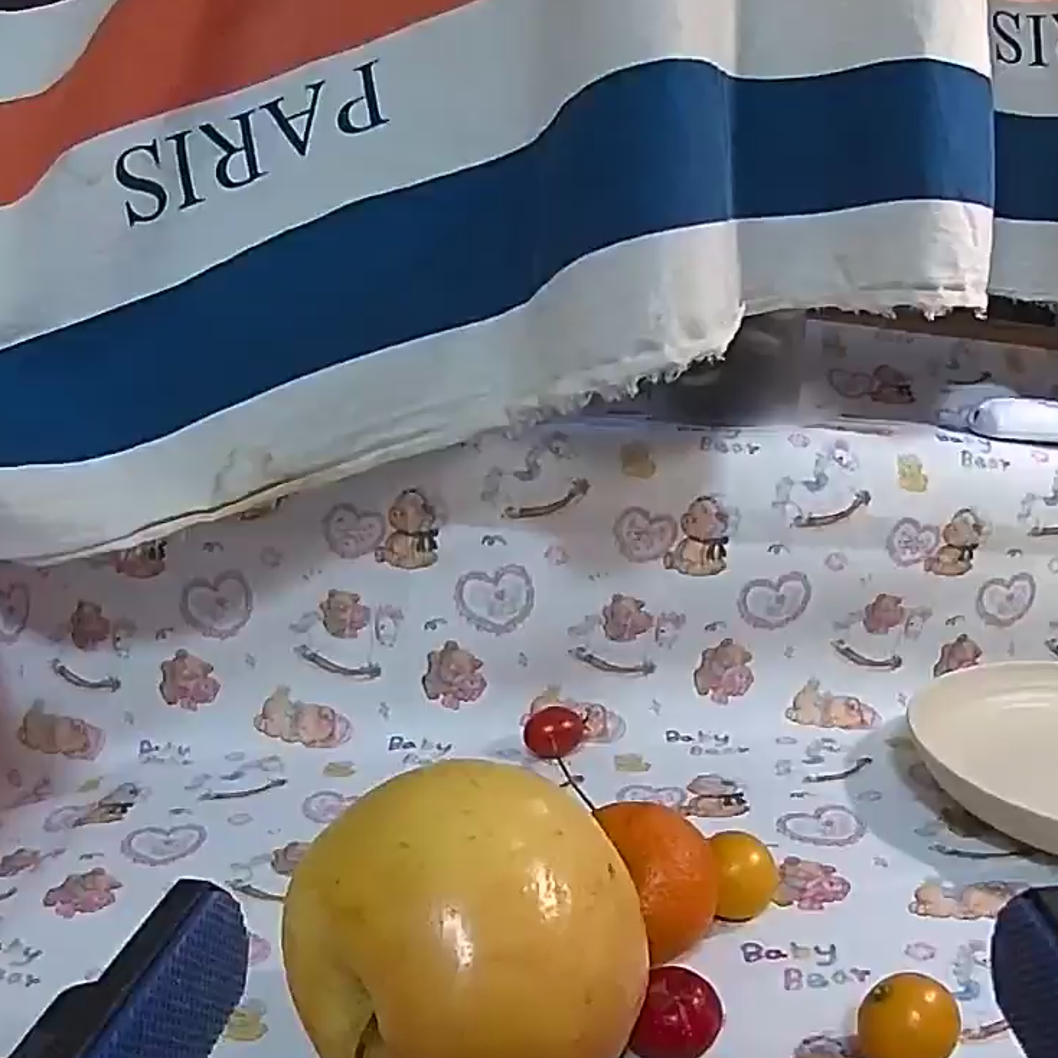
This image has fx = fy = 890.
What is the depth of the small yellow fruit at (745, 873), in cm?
29.7
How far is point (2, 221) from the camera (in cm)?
29.5
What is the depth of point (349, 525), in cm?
38.5
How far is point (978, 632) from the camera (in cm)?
44.6
